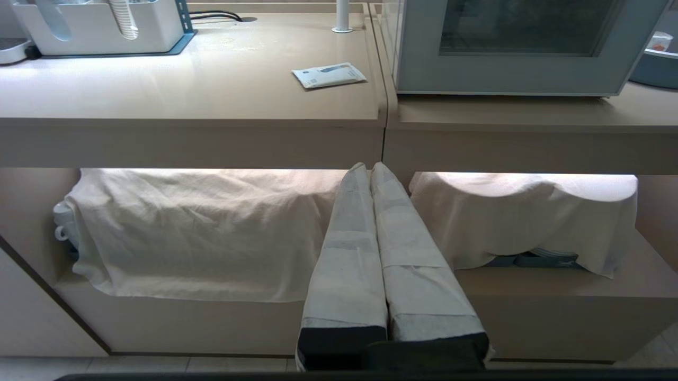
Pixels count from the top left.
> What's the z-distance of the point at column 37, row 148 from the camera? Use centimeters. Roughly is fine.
Approx. 60 centimeters
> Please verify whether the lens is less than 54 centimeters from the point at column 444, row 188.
No
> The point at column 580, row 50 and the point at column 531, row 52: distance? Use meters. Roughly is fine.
Approx. 0.08 meters
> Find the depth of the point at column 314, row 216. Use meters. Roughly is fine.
Approx. 0.84 meters
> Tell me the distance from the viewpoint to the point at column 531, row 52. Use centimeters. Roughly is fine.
Approx. 54 centimeters
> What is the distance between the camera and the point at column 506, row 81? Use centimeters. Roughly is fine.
Approx. 57 centimeters
